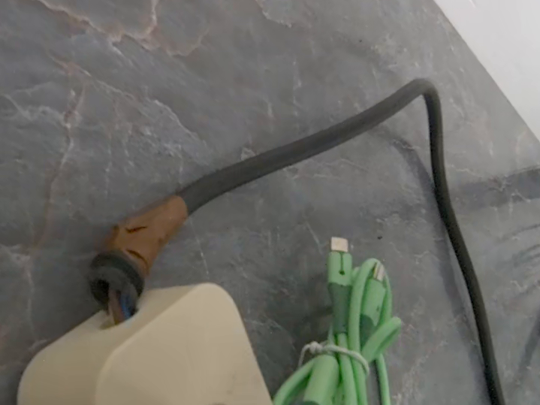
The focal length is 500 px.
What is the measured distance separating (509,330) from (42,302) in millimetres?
359

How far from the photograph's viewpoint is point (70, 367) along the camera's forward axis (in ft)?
0.305

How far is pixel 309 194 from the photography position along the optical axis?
209mm

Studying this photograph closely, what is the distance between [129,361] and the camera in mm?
92

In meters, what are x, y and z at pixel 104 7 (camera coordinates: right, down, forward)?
(-0.048, -0.052, 0.141)

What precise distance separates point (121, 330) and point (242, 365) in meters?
0.031

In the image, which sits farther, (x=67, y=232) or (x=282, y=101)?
(x=282, y=101)

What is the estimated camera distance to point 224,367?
112 mm

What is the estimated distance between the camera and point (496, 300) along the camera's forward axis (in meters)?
0.370

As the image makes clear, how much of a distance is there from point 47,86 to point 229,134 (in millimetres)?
68

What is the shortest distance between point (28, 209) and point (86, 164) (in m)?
0.020

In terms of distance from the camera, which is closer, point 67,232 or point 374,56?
point 67,232

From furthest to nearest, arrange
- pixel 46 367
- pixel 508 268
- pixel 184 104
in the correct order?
pixel 508 268 > pixel 184 104 > pixel 46 367

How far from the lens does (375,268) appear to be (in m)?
0.191

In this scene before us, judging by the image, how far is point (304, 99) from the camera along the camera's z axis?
21.9 centimetres

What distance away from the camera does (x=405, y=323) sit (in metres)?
0.256

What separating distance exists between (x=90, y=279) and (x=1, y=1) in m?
0.067

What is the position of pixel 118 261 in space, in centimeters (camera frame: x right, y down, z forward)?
(-3.5, 1.3, 11.2)

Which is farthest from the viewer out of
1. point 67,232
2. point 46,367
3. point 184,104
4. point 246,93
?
point 246,93

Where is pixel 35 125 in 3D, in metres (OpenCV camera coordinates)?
(-0.058, -0.017, 0.117)

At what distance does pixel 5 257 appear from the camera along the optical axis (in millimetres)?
105

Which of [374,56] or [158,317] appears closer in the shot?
[158,317]

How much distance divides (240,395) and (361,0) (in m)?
0.227
